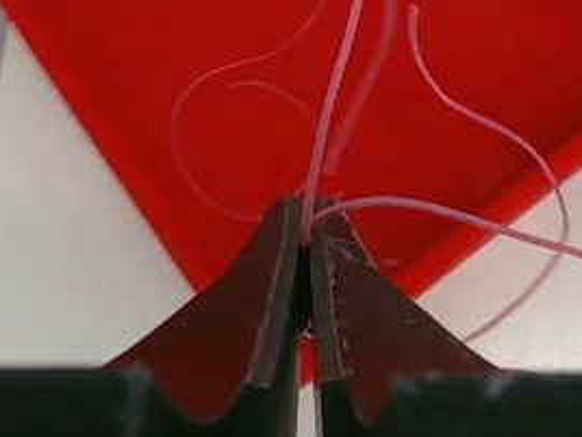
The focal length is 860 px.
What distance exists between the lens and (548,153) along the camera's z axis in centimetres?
48.0

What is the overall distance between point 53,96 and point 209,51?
109mm

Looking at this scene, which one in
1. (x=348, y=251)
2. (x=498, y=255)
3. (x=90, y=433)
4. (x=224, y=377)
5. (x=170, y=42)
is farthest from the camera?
(x=170, y=42)

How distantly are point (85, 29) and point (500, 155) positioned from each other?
0.275 m

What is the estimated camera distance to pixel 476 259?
0.488 meters

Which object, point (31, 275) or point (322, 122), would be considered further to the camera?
point (31, 275)

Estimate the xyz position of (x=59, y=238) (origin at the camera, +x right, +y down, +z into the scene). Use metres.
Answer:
(-0.144, 0.011, 0.539)

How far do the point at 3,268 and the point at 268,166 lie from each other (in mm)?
180

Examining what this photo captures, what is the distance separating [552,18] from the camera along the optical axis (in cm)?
48.8

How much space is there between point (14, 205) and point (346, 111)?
0.722 ft

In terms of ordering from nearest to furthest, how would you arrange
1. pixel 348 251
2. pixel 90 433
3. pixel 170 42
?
pixel 90 433
pixel 348 251
pixel 170 42

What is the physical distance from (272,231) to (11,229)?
18.00 inches

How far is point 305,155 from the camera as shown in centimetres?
50.9

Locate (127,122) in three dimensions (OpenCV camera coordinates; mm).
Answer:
(-99, -59, 518)

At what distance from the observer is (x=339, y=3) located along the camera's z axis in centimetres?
51.7

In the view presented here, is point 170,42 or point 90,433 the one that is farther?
point 170,42

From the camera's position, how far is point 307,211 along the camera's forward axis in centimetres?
13.4

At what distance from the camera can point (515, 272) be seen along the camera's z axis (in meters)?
0.483

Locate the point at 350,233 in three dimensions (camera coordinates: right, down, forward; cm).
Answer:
(0.9, 0.2, 12.2)

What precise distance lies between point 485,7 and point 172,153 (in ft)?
0.683

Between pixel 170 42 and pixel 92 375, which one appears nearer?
pixel 92 375

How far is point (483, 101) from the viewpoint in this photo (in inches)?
19.38

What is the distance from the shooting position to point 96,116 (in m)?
0.461
